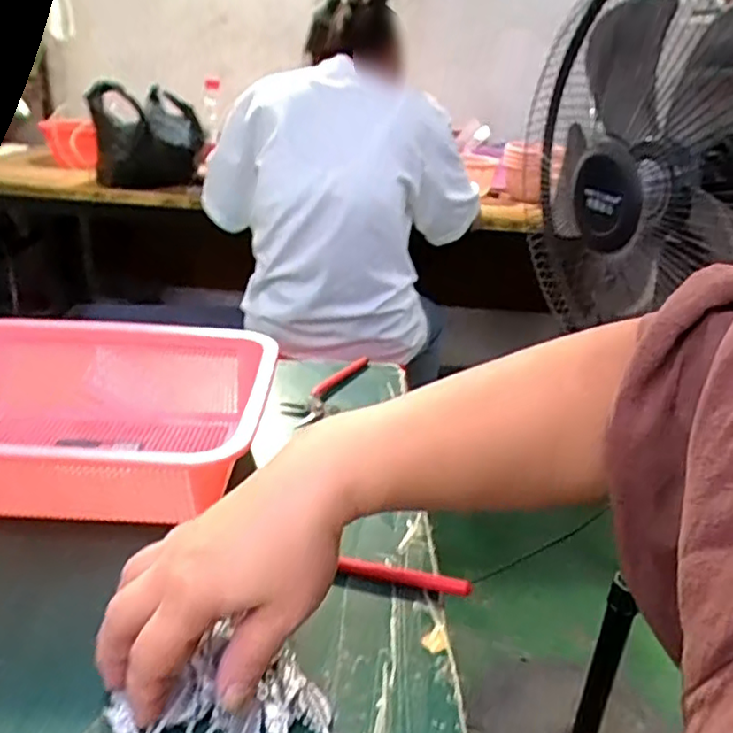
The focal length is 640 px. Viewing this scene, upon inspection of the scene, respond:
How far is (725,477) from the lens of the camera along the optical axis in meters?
0.24

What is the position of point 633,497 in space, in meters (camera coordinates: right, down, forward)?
(0.124, 0.061, 0.299)

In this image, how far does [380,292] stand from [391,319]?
69 mm

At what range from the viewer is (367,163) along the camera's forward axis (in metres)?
1.04

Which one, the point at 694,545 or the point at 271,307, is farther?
the point at 271,307

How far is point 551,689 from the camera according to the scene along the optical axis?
1.11m

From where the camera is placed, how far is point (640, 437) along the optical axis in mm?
290

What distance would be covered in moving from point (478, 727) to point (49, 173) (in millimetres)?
1345

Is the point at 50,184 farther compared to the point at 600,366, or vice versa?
the point at 50,184

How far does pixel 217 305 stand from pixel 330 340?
85.2cm

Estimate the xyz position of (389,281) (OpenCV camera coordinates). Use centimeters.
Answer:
(4.1, -15.4, 117.2)

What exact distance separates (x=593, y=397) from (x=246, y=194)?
36.68 inches

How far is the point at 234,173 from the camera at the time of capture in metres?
1.12

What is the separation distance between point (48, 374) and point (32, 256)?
5.003ft

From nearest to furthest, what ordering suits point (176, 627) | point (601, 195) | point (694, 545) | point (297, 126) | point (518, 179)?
point (694, 545), point (176, 627), point (601, 195), point (297, 126), point (518, 179)

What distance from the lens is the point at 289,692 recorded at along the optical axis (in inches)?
12.30

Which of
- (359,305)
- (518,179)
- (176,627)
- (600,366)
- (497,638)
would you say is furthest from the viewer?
(518,179)

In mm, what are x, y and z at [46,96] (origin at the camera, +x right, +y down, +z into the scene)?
(-883, -743, 1771)

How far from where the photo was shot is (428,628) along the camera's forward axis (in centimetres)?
36.6

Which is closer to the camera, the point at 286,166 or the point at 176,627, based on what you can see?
the point at 176,627

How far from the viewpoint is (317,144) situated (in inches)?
39.97

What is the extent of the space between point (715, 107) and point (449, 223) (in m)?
0.75

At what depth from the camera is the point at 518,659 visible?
1.22m
